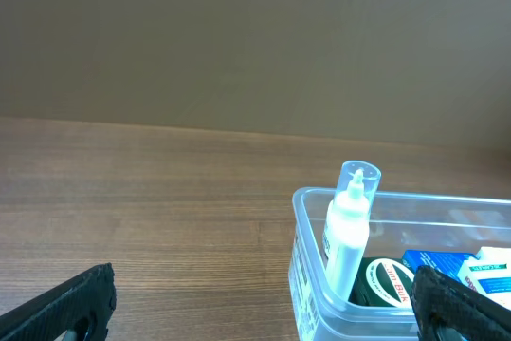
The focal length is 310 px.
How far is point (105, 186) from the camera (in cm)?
40.8
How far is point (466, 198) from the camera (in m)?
0.304
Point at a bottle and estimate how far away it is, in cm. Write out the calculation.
Position in the image: (347, 217)
Opposite edges: (325, 225), (369, 233)
Apparent span = sqrt((369 - 325)^2 + (233 - 225)^2) = 45 px
Real span: about 3.4 cm
Depth = focal length * real span / apparent span = 310 * 3.4 / 45 = 23.4 cm
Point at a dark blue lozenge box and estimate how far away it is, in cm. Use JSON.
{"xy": [445, 261], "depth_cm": 31.7}
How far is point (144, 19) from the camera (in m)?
0.497
